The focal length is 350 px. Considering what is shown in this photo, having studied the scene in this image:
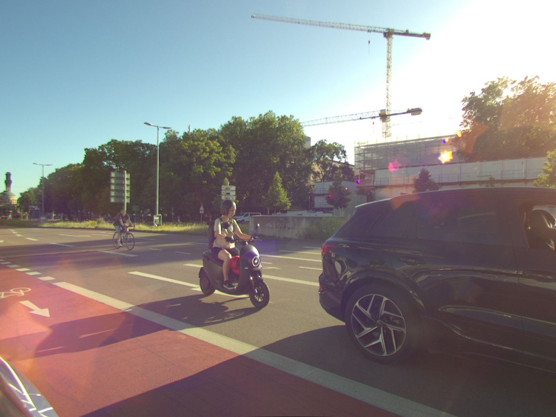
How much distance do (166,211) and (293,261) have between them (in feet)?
211

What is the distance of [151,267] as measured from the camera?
9.93 metres

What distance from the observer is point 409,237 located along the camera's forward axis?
10.3 ft

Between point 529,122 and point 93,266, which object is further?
point 529,122

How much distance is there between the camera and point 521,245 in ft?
8.68

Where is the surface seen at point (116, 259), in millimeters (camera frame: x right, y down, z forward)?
(-5345, 1626, 11707)

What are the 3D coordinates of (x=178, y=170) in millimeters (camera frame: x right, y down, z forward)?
(-19621, -7279, 68998)

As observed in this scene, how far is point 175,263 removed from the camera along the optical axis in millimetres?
10311

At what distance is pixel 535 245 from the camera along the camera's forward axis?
2.61 meters

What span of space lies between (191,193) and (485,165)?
51.3m

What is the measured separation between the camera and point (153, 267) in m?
9.64

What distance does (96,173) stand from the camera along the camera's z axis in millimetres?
80770

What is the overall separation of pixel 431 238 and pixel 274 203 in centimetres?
3815

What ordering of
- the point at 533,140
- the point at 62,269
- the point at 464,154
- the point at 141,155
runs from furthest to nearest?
1. the point at 141,155
2. the point at 464,154
3. the point at 533,140
4. the point at 62,269

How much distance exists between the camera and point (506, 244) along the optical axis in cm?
273

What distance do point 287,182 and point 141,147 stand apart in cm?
3367

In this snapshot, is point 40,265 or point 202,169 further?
point 202,169

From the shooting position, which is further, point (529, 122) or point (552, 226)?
point (529, 122)

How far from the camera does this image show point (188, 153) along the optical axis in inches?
2387

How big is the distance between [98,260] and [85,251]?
3.26 m

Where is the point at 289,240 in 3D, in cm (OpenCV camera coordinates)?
(57, 148, 1661)

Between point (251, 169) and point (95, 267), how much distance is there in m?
65.7

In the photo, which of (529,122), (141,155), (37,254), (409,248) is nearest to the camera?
(409,248)
